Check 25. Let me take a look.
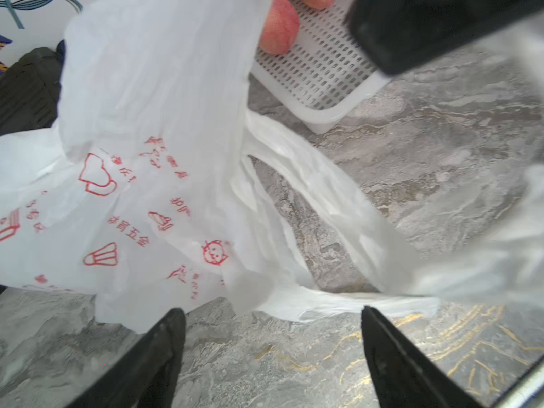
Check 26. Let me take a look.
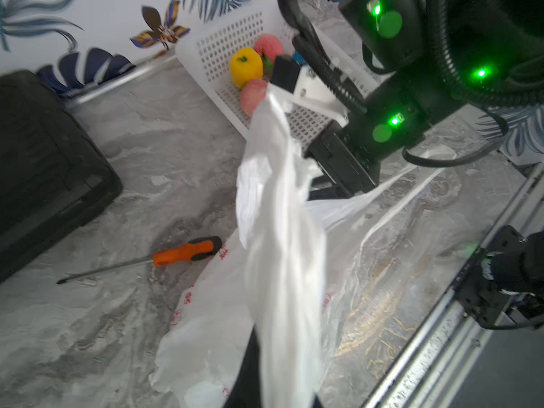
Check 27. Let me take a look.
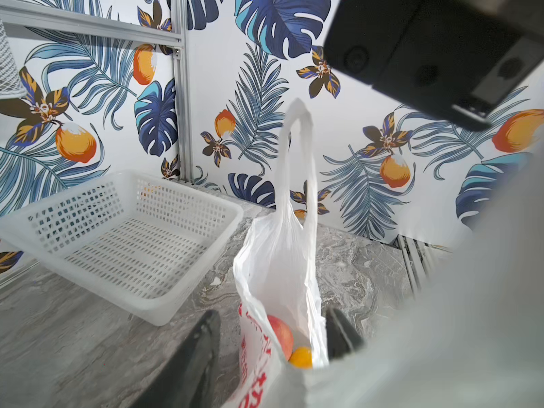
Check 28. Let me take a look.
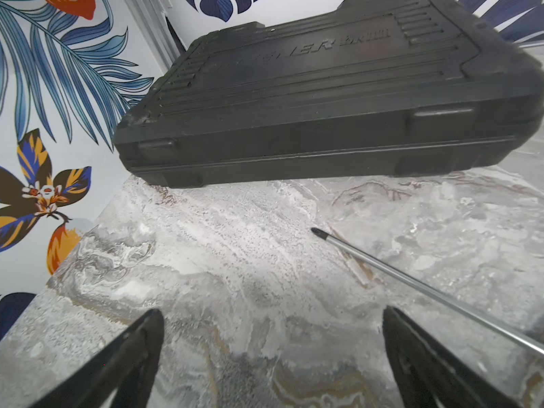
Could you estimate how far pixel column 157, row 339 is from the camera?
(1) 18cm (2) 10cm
2
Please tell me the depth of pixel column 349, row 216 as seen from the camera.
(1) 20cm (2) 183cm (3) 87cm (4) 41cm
1
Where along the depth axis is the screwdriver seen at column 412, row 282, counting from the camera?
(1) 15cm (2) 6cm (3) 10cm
1
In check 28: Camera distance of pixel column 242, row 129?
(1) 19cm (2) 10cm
1
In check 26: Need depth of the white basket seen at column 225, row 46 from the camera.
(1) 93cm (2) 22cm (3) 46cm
3
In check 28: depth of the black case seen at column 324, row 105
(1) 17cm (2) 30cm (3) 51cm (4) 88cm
1
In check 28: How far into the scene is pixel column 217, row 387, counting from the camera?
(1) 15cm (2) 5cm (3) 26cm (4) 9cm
1
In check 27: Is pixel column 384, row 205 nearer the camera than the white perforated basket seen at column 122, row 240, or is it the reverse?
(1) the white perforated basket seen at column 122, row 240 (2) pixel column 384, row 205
1
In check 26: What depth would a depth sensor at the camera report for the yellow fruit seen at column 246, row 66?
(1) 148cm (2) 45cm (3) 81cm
2
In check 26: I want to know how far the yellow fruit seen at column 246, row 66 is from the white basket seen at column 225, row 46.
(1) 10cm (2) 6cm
2
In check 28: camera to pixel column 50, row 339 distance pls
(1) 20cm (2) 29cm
1
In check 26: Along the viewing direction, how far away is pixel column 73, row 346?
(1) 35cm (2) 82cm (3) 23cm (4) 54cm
1
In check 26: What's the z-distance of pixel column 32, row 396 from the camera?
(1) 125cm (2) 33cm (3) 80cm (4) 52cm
2
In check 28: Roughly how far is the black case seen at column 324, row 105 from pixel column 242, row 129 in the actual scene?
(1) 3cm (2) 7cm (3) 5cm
2
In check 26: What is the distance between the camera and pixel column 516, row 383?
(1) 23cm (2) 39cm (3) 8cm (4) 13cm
2
